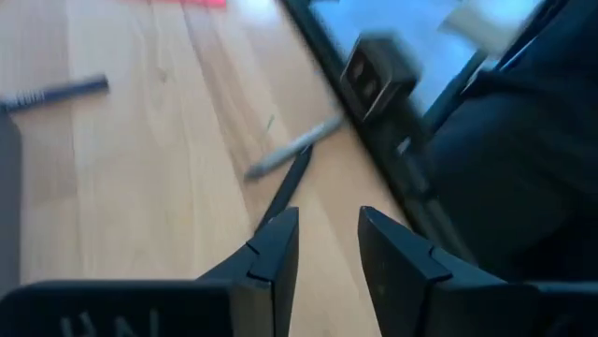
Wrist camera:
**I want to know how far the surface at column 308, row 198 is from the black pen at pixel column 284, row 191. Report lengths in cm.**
Roughly 1.7 cm.

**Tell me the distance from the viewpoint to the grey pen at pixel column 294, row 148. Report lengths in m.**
It's 0.222 m away.

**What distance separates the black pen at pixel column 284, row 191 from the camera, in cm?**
Looks like 20.3 cm.

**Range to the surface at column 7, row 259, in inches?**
6.4 in, roughly.

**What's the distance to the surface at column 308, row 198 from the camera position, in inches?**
8.1 in from the camera.

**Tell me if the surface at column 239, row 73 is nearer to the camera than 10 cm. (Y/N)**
N.

